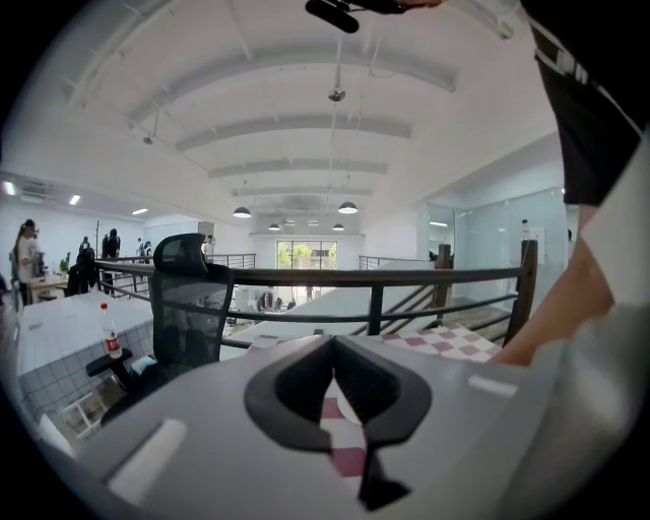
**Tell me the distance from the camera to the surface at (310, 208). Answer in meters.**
About 5.26 metres

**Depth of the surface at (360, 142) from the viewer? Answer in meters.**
About 2.96 metres

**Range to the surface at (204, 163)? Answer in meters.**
About 3.12 metres

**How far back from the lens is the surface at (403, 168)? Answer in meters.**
About 3.19 metres

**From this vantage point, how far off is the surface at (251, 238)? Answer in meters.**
About 5.59 metres

